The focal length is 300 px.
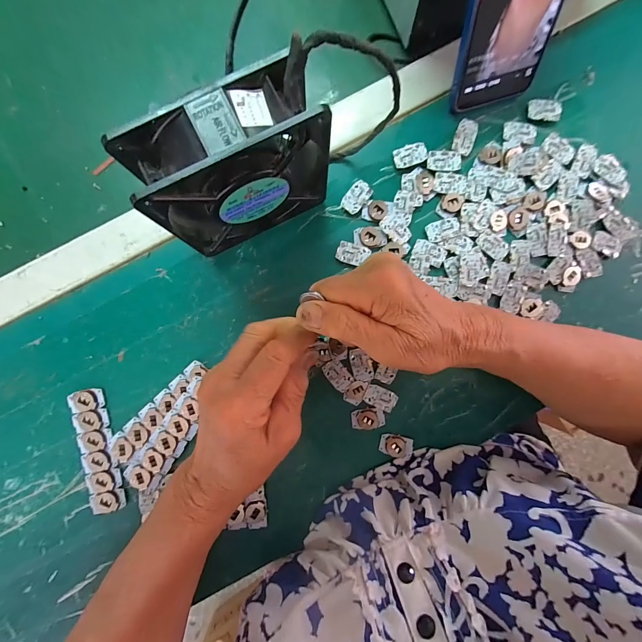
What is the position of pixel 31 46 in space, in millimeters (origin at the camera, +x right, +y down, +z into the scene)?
(-277, -262, 290)

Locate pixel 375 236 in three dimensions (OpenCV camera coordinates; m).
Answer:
(0.049, -0.076, 0.274)

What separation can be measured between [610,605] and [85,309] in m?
0.41

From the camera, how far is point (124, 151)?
16.7 cm

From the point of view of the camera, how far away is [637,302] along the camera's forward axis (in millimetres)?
286

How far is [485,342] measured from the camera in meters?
0.20

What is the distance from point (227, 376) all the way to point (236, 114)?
148 millimetres

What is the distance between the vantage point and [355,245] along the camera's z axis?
0.904ft

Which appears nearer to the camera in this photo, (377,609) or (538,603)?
(538,603)

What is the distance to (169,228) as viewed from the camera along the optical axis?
202 millimetres

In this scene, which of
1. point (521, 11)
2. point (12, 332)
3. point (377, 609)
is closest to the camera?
point (377, 609)

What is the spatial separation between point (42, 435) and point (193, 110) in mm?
301

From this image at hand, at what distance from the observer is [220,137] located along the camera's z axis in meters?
0.16

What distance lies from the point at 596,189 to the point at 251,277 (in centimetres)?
32.4

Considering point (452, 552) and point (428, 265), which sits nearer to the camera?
point (452, 552)

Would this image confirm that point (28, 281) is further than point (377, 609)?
Yes

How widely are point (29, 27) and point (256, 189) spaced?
31.6 centimetres

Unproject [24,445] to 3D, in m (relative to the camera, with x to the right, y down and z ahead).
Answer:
(-0.263, 0.110, 0.270)

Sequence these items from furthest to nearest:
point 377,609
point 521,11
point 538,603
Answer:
point 521,11, point 377,609, point 538,603

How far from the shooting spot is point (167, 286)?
27.4cm

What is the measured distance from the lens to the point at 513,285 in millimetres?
278

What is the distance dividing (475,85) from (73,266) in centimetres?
38.8

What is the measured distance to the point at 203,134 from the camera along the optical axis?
15.8 centimetres
